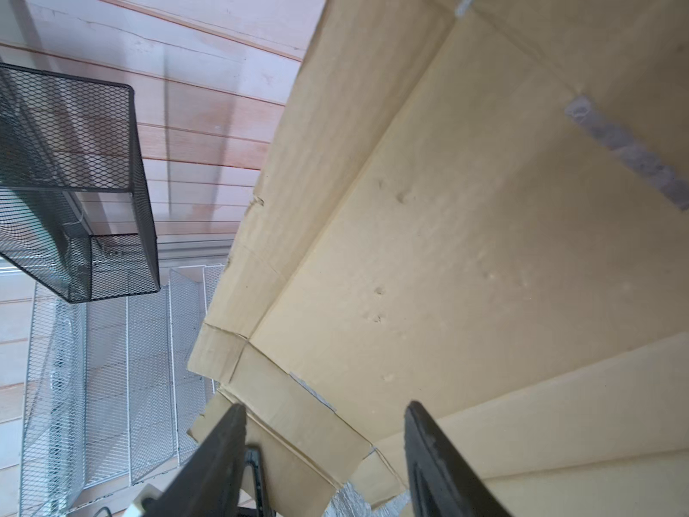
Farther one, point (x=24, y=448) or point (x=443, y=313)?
As for point (x=24, y=448) and point (x=443, y=313), the farther away is point (x=24, y=448).
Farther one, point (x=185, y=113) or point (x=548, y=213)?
As for point (x=185, y=113) and point (x=548, y=213), the farther away is point (x=185, y=113).
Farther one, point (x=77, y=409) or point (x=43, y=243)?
As for point (x=77, y=409) and point (x=43, y=243), the farther away is point (x=77, y=409).
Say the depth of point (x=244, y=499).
From the lens, point (x=244, y=499) is about 321 mm away.
